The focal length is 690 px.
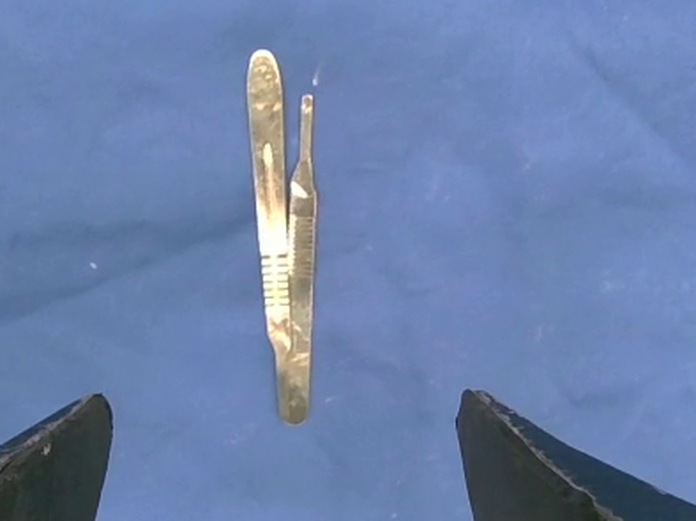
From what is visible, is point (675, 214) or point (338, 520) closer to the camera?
point (675, 214)

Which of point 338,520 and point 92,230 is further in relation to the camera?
point 338,520

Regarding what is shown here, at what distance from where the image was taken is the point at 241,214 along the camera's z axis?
25.1cm

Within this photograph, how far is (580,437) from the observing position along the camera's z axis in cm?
27.4

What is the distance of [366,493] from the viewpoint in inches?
10.85

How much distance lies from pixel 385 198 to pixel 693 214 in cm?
11.3

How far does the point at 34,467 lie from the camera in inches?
4.06

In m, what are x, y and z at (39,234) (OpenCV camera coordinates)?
(-0.113, -0.010, 0.249)

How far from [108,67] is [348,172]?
0.299 feet

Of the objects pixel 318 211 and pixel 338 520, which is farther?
pixel 338 520

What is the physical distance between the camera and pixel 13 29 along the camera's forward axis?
0.771 feet

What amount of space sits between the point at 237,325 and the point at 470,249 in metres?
0.092

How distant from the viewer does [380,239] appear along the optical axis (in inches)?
10.03

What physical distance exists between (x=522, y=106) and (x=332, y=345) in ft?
0.362

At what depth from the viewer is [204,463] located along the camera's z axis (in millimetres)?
270

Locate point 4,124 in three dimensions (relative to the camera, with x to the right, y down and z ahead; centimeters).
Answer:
(-12.2, -4.8, 24.1)

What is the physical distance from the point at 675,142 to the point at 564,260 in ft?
0.185

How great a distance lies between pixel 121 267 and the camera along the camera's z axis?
253mm

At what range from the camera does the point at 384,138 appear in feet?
0.809

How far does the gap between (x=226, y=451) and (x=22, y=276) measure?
0.103 meters

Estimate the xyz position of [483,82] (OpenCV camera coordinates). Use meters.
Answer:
(0.047, -0.062, 0.243)
